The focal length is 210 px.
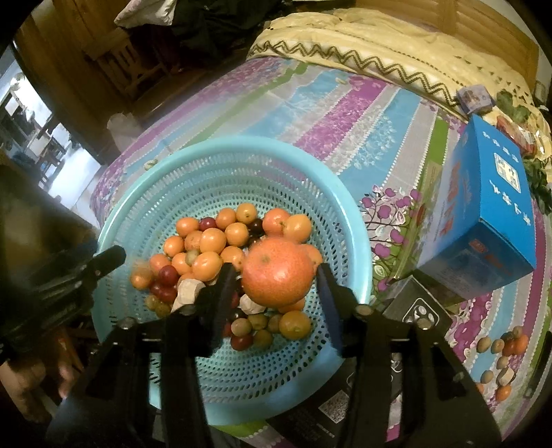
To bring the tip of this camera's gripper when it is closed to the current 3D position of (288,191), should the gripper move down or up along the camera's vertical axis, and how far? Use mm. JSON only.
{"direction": "up", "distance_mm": 74}

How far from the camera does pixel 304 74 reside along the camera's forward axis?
0.53 metres

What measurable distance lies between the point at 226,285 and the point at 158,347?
0.04 metres

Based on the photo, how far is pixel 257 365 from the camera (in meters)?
0.21

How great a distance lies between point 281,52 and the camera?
0.62 meters

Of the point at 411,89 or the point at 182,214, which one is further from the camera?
the point at 411,89

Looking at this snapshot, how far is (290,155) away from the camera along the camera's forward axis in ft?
0.82

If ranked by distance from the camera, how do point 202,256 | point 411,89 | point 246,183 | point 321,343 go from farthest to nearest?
point 411,89 → point 246,183 → point 202,256 → point 321,343

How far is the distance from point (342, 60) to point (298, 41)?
0.663ft

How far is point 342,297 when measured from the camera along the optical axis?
85 mm

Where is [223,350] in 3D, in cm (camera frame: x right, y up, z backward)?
(-6.6, -17.7, -24.1)

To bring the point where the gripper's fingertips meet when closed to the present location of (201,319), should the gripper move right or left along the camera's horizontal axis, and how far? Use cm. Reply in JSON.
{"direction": "left", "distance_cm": 2.8}

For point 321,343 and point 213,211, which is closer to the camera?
point 321,343

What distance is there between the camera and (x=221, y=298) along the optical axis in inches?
3.34

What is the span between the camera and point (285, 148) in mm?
254

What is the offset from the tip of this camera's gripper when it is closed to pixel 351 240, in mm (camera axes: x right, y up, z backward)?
(72, 17, -58)

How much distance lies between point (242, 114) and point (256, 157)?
25.9 centimetres

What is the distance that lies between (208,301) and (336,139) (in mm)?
397

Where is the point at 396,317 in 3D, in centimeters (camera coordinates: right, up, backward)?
(10.8, -8.6, -14.7)

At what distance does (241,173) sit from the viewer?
309 millimetres

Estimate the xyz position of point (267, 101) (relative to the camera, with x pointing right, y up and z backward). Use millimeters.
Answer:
(-12, 301, -481)

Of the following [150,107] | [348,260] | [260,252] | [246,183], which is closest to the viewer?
[260,252]

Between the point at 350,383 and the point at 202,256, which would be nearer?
the point at 350,383

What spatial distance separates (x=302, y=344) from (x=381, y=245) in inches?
6.81

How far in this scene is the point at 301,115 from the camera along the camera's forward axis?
441 mm

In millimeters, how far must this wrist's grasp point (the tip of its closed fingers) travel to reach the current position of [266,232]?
172

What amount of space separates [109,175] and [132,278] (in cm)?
40.3
